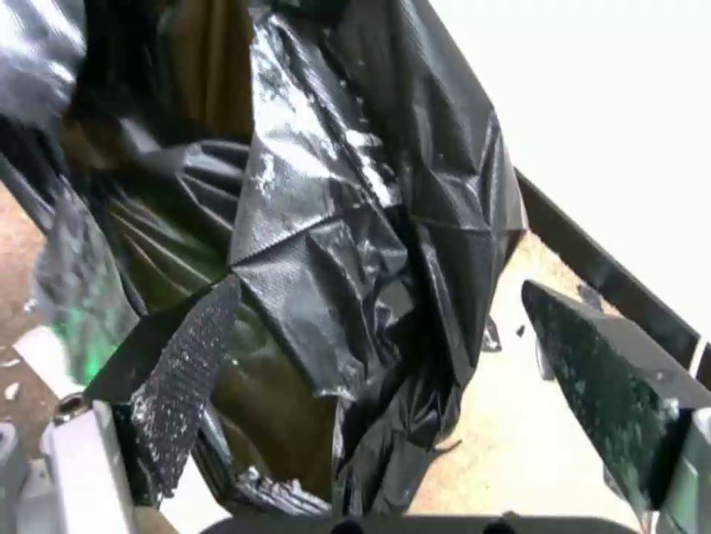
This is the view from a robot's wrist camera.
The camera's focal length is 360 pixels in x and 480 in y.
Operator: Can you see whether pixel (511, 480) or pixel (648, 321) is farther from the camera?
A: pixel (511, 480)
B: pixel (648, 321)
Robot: B
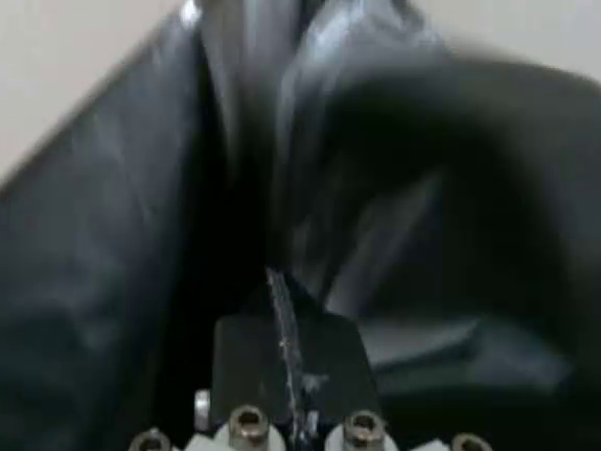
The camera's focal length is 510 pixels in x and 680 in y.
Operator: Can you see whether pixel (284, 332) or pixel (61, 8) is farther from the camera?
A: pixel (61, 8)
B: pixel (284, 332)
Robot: A
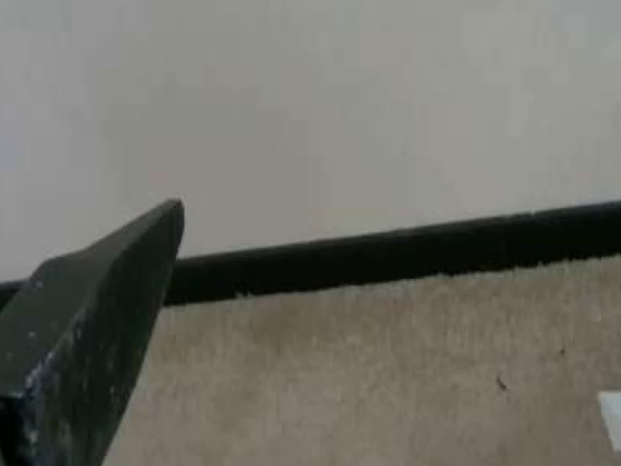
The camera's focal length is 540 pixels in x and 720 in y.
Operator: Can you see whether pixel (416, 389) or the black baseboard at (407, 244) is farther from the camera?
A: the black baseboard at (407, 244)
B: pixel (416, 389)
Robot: A
